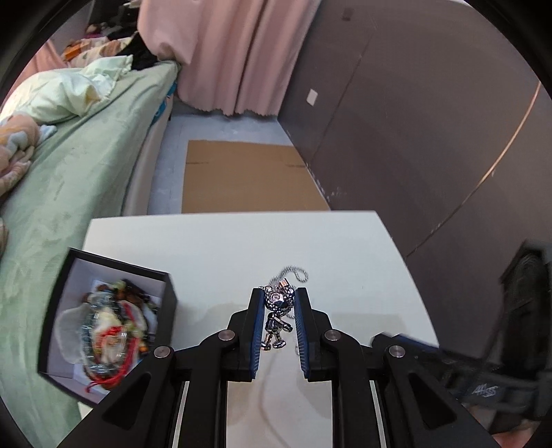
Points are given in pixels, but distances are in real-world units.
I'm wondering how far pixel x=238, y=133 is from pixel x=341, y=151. ~72.2 cm
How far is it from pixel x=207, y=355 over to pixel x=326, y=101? ~120.8 cm
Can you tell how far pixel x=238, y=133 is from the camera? ~126.6 cm
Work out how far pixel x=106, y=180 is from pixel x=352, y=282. ~41.5 cm
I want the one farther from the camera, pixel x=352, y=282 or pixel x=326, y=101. Pixel x=326, y=101
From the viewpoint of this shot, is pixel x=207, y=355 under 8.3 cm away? Yes
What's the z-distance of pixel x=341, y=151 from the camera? ~91.2 cm
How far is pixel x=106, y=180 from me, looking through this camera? ~26.4 cm
